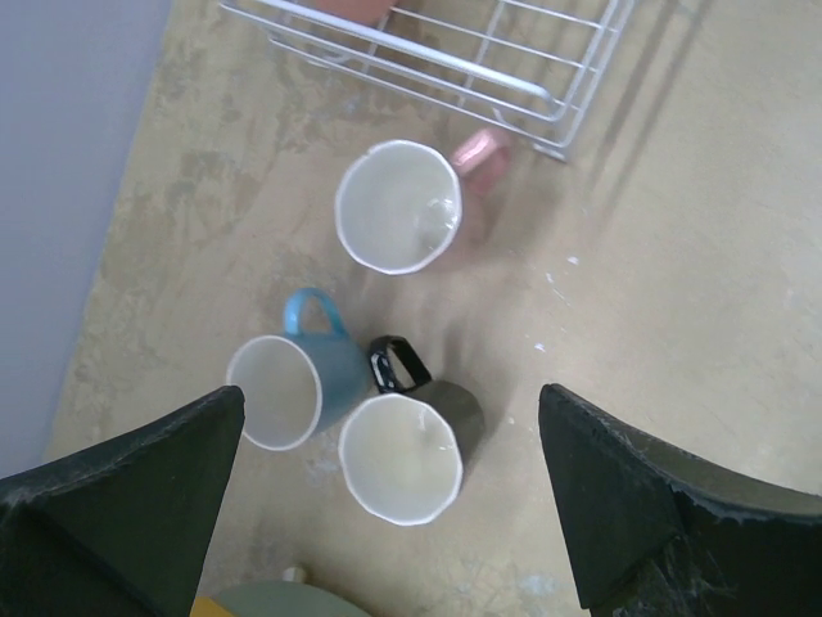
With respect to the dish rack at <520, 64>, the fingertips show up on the left side of the frame.
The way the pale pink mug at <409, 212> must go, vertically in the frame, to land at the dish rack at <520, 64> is up.
